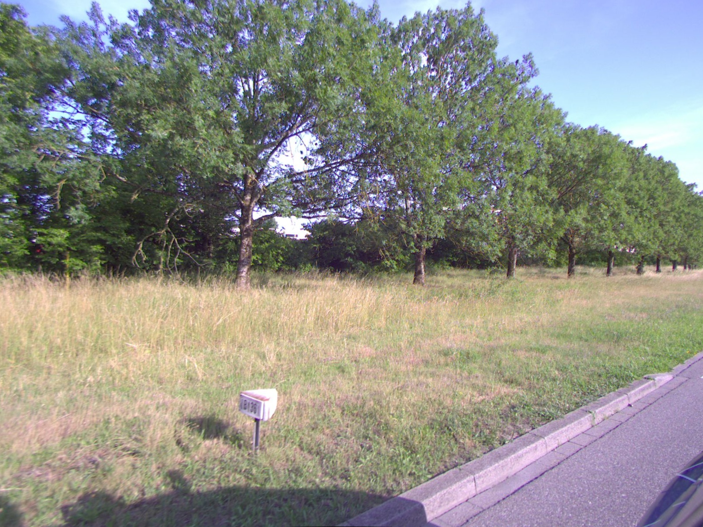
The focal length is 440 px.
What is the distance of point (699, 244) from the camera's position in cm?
4472

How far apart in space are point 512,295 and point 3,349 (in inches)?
562

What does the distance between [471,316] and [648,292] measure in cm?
1747

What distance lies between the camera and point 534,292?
17.2m

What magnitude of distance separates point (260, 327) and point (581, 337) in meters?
6.18

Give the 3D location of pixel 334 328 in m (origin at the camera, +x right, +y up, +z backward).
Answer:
(-0.36, -1.32, -9.24)

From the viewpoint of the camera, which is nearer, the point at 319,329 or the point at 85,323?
the point at 85,323

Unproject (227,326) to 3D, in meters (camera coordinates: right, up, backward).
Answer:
(-2.33, -1.13, -8.14)

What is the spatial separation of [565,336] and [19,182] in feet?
55.5

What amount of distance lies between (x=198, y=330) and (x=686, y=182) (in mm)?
55448

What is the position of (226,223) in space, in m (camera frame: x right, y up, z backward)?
(-7.63, 2.34, -26.45)

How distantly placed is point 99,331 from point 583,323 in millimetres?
10624

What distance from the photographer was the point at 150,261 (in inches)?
820

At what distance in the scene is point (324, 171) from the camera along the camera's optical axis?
14825mm

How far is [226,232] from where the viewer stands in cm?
2620

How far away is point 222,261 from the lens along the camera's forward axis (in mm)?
24608

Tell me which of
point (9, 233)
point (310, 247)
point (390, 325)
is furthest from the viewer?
point (310, 247)

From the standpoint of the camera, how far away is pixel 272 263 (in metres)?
24.3

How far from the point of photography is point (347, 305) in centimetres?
983

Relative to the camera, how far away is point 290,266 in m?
26.0

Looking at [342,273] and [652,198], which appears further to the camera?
[652,198]

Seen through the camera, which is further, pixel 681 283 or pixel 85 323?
pixel 681 283

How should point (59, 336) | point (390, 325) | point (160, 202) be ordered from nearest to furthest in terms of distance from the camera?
point (59, 336) < point (390, 325) < point (160, 202)
